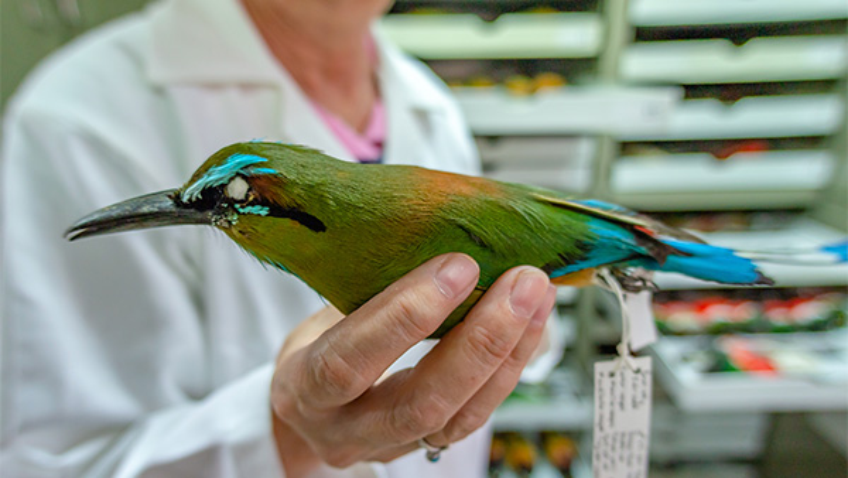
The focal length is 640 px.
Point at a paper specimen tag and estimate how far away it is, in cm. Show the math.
Pixel: (640, 320)
Endpoints: (639, 293), (643, 347)
Apparent span = √((643 - 639)² + (347 - 293)²) = 54 px
Actual span ≈ 1.9 cm
Depth = focal length × actual span / apparent span = 640 × 1.9 / 54 = 22.5 cm
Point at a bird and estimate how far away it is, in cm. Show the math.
Pixel: (410, 225)
Endpoints: (82, 219), (772, 282)
Apparent span = √((772 - 82)² + (282 - 219)²) = 693 px
Actual span ≈ 21.6 cm
Depth = focal length × actual span / apparent span = 640 × 21.6 / 693 = 19.9 cm
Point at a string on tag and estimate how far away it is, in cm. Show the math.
Pixel: (625, 320)
Endpoints: (607, 267), (633, 372)
Apparent span = √((633 - 607)² + (372 - 267)²) = 108 px
Actual span ≈ 3.8 cm
Depth = focal length × actual span / apparent span = 640 × 3.8 / 108 = 22.5 cm
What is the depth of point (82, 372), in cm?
32.0
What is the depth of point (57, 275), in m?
0.316
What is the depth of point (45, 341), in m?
0.311
